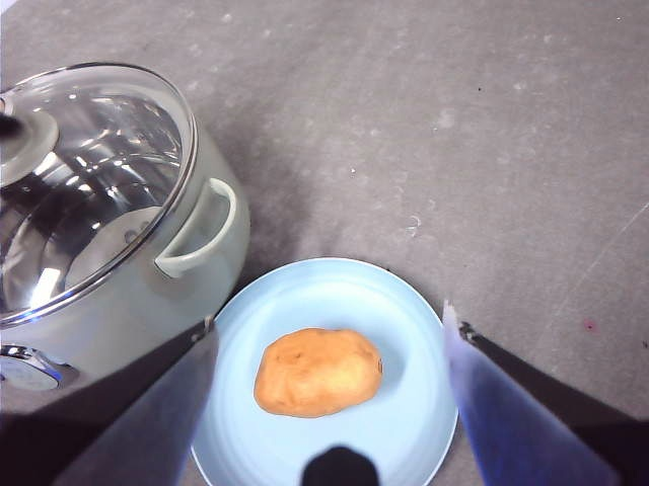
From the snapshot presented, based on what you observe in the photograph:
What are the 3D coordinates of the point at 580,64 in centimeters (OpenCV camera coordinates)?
(26.0, -18.7, 48.1)

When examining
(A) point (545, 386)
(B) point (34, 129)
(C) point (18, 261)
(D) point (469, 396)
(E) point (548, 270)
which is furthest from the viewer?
(C) point (18, 261)

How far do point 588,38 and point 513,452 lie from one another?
542 millimetres

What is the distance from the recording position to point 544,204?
1.320 ft

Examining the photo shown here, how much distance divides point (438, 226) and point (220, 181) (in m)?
0.199

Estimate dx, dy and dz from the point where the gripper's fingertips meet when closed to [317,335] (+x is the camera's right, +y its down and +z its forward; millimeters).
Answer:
(-10, 40, 184)

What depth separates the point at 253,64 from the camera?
57.6cm

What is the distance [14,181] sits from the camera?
0.287 meters

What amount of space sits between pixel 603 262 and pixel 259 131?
1.182 ft

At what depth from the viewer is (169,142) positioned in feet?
1.282

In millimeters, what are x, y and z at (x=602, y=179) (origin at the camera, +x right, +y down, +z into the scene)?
(238, -55, 405)

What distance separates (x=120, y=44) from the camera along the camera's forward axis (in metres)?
0.652

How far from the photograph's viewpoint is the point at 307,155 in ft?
1.577

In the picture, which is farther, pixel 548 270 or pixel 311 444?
pixel 548 270

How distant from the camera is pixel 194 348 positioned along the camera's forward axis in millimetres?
108

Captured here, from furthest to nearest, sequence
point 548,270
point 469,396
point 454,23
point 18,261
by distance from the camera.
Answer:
point 454,23
point 18,261
point 548,270
point 469,396

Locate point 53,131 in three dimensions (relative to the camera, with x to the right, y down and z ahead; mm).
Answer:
(-187, -74, 308)

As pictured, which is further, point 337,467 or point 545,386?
point 337,467

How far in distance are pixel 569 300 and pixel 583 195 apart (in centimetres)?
10.3

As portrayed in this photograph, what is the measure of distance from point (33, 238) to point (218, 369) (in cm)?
22.1

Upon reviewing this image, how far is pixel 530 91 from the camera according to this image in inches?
18.63

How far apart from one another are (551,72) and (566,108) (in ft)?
0.179

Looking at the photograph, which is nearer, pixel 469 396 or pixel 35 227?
pixel 469 396

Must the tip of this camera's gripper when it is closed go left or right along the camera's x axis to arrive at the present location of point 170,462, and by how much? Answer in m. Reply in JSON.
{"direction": "left", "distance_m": 0.035}

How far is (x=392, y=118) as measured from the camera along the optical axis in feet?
1.599

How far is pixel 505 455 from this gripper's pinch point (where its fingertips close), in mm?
55

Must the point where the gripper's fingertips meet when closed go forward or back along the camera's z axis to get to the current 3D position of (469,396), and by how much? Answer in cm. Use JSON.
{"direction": "back", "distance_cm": 2.1}
